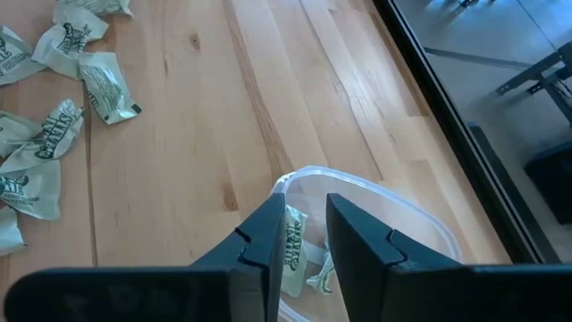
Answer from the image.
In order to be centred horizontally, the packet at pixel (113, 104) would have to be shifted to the right.
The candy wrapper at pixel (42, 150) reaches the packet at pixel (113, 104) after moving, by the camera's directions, 2.3 cm to the right, 3.2 cm up and 3.0 cm forward.
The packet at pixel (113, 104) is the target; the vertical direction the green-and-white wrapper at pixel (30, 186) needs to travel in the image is up.
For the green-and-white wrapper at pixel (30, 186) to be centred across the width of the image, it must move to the right.
